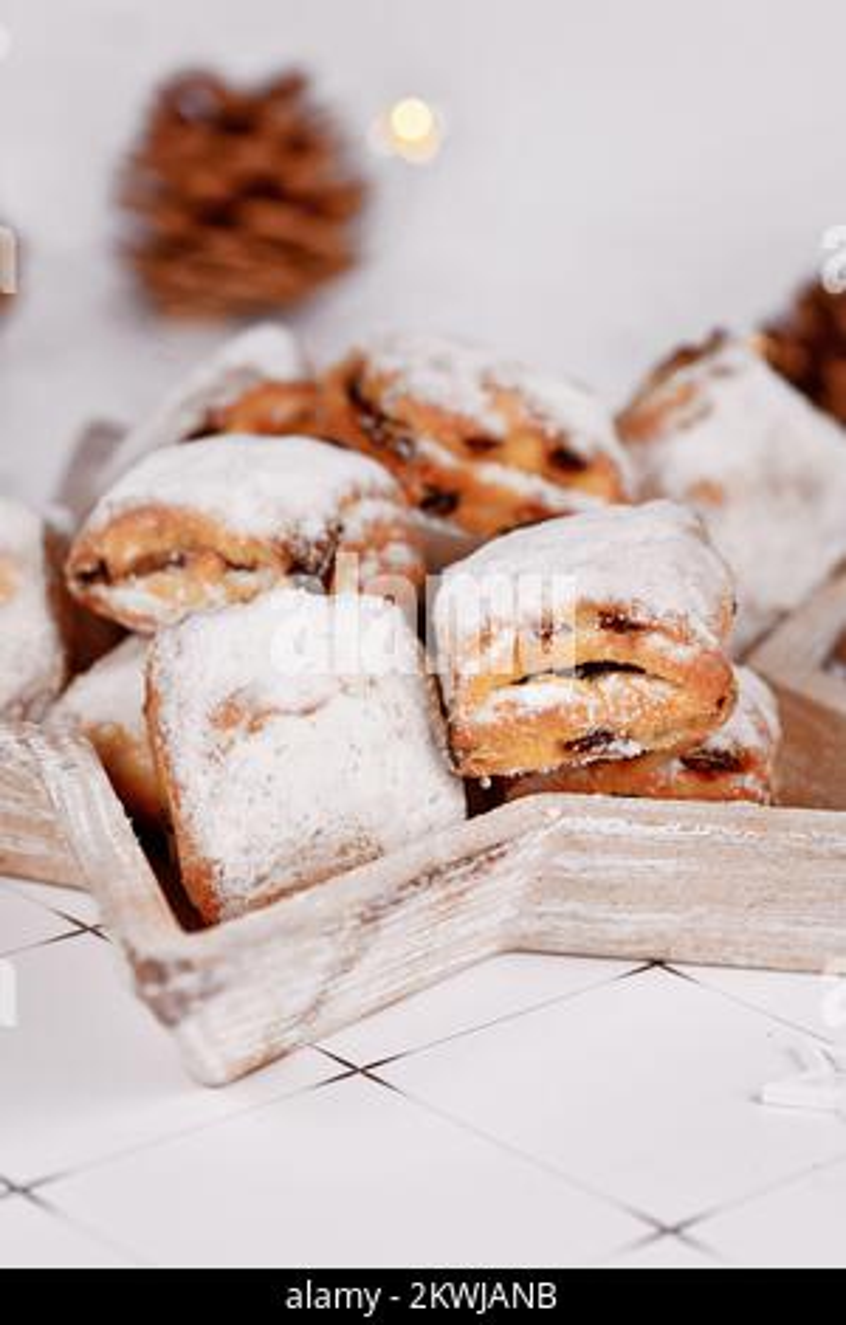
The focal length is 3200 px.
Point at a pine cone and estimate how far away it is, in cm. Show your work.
Location: (238, 198)
Opposite edges: (210, 317), (269, 83)
Size in the image = √((269 - 210)² + (317 - 83)²) = 241 px
Physical size ≈ 4.5 cm
Distance from the camera = focal length × physical size / size in the image = 3200 × 4.5 / 241 = 59.8 cm
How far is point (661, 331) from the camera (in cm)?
64.0
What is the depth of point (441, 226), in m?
0.65
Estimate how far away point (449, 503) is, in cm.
48.5
